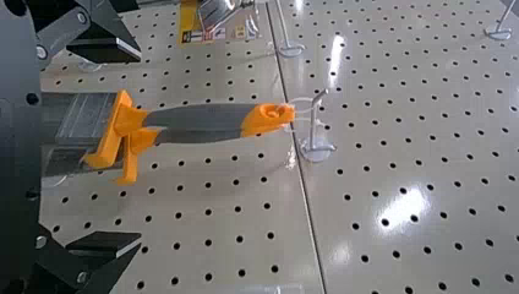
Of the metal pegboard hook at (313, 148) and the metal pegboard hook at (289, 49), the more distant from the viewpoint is the metal pegboard hook at (289, 49).
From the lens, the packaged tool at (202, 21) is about 11.3 in away.
